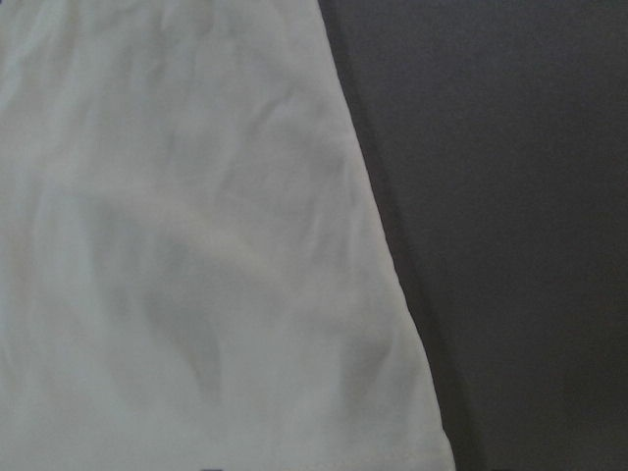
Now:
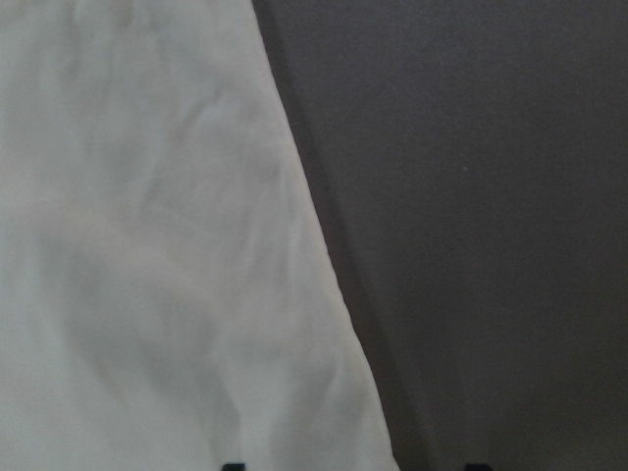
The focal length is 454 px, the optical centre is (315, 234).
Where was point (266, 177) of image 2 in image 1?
[330, 169]
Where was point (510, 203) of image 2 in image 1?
[558, 196]
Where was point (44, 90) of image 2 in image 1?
[134, 90]
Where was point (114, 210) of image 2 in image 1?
[193, 197]
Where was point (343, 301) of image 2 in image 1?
[398, 284]
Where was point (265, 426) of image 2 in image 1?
[324, 394]
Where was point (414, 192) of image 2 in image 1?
[467, 185]
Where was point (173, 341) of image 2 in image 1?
[243, 316]
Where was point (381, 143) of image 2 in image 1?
[436, 139]
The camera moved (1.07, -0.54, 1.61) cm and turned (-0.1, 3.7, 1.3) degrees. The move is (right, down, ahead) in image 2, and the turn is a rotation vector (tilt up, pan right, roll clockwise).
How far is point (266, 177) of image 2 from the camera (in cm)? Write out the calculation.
In image 1: (330, 169)
Lens distortion: small
Without the rotation = (330, 169) rotated by (0.1, -3.7, -1.3) degrees = (299, 168)
Shift in x = 299 - 266 = 33 px
Pixels from centre = 299 - 315 = -16 px
Depth = (focal length × move right - pixels from centre × move ahead) / shift = (454 × 1.07 - (-16) × 1.61) / 33 = (485.78 - (-25.76)) / 33 = 511.54 / 33 = 15.5 cm
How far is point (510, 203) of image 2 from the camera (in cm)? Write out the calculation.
In image 1: (558, 196)
Lens distortion: small
Without the rotation = (558, 196) rotated by (0.1, -3.7, -1.3) degrees = (521, 191)
Shift in y = 191 - 203 = -12 px
Pixels from centre = 191 - 234 = -43 px
Depth = (focal length × move down - pixels from centre × move ahead) / shift = (454 × (-0.54) - (-43) × 1.61) / (-12) = (-245.16 - (-69.23)) / (-12) = -175.93 / (-12) = 14.7 cm
